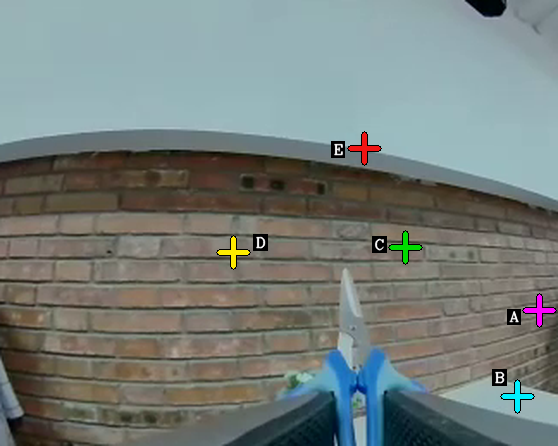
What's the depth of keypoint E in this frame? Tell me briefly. 62.5cm, roughly.
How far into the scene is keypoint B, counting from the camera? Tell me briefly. Close to 42.4cm.
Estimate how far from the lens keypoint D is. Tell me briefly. Depth: 67.8cm.
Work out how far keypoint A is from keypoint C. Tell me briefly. 78.2cm or so.
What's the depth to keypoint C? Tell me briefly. About 71.9cm from the camera.
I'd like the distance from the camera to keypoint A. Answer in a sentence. The depth is 70.4cm.
